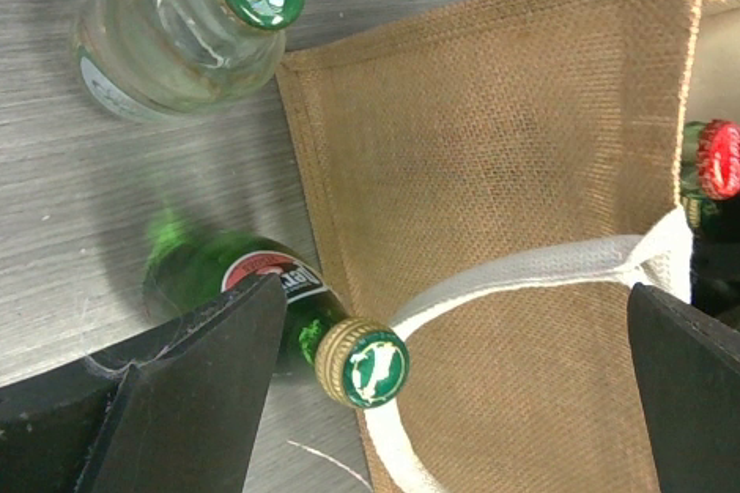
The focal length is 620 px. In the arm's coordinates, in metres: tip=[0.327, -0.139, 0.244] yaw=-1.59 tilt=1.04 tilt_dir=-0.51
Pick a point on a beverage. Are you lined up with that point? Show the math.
Beverage: pixel (177, 35)
Where the gripper would land if it went straight down: (240, 250)
Gap right in the image ≈ -0.038 m
Gap up in the image ≈ 0.073 m
Image right, in the arm's axes = (cos(yaw), sin(yaw)) = (cos(-1.59), sin(-1.59)) = (-0.019, -1.000)
Image up, in the arm's axes = (-sin(yaw), cos(yaw)) = (1.000, -0.019)
Move = gap right × image right + gap up × image up = -0.038 × (-0.019, -1.000) + 0.073 × (1.000, -0.019) = (0.074, 0.037) m
Goal = tip + move = (0.327, -0.139) + (0.074, 0.037) = (0.401, -0.102) m
Distance to move = √(0.074² + 0.037²) = 0.083 m
Lined up (within 0.02 m)? 0.083 ≥ 0.02, so no
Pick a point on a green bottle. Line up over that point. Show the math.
Green bottle: pixel (359, 358)
Where the gripper would land if it went straight down: (240, 250)
Gap right in the image ≈ 0.003 m
Gap up in the image ≈ -0.027 m
Image right, in the arm's axes = (cos(yaw), sin(yaw)) = (cos(-1.59), sin(-1.59)) = (-0.019, -1.000)
Image up, in the arm's axes = (-sin(yaw), cos(yaw)) = (1.000, -0.019)
Move = gap right × image right + gap up × image up = 0.003 × (-0.019, -1.000) + (-0.027) × (1.000, -0.019) = (-0.027, -0.002) m
Goal = tip + move = (0.327, -0.139) + (-0.027, -0.002) = (0.300, -0.141) m
Distance to move = √((-0.027)² + (-0.002)²) = 0.027 m
Already lined up (within 0.02 m)? 0.027 ≥ 0.02, so no
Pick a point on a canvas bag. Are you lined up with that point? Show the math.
Canvas bag: pixel (488, 128)
Where the gripper would land if it went straight down: (240, 250)
Gap right in the image ≈ 0.077 m
Gap up in the image ≈ 0.051 m
Image right, in the arm's axes = (cos(yaw), sin(yaw)) = (cos(-1.59), sin(-1.59)) = (-0.019, -1.000)
Image up, in the arm's axes = (-sin(yaw), cos(yaw)) = (1.000, -0.019)
Move = gap right × image right + gap up × image up = 0.077 × (-0.019, -1.000) + 0.051 × (1.000, -0.019) = (0.050, -0.078) m
Goal = tip + move = (0.327, -0.139) + (0.050, -0.078) = (0.377, -0.217) m
Distance to move = √(0.050² + (-0.078)²) = 0.093 m
Lined up (within 0.02 m)? 0.093 ≥ 0.02, so no
